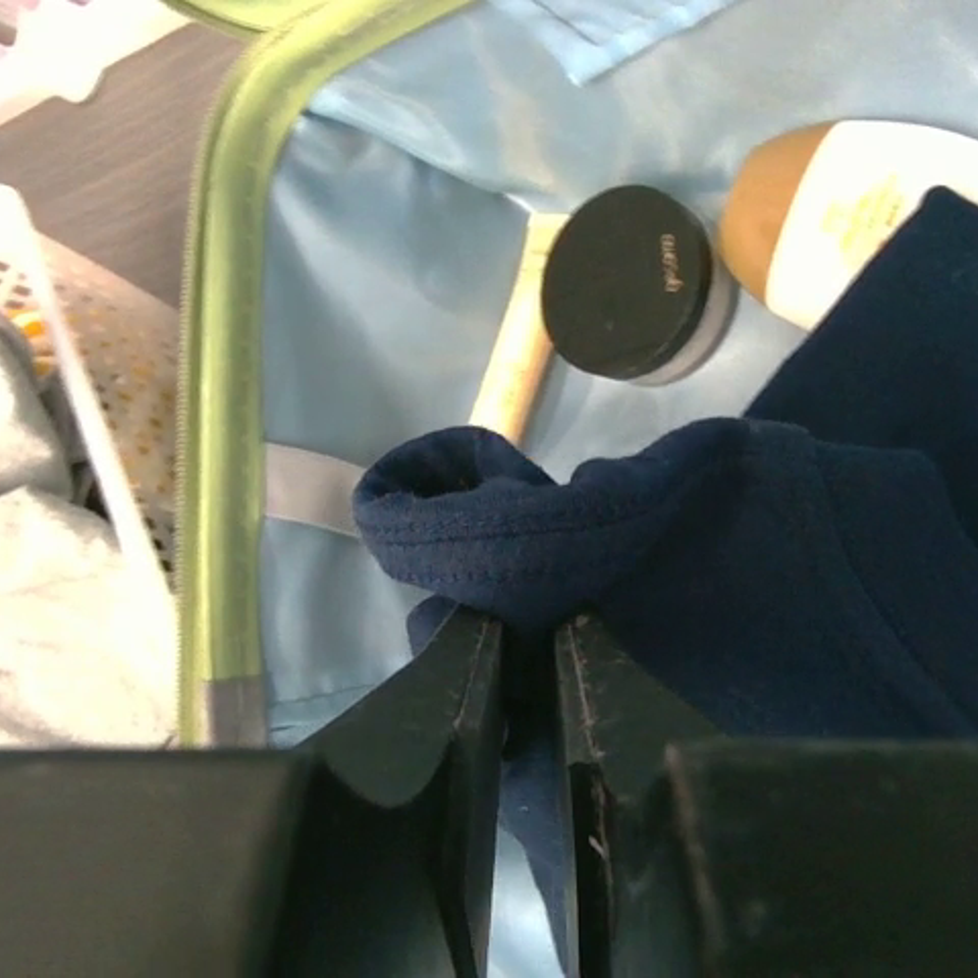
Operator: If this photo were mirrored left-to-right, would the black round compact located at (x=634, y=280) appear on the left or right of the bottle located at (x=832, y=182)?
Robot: right
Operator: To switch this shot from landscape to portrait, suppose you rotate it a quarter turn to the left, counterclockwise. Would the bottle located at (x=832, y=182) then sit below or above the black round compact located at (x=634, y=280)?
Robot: above
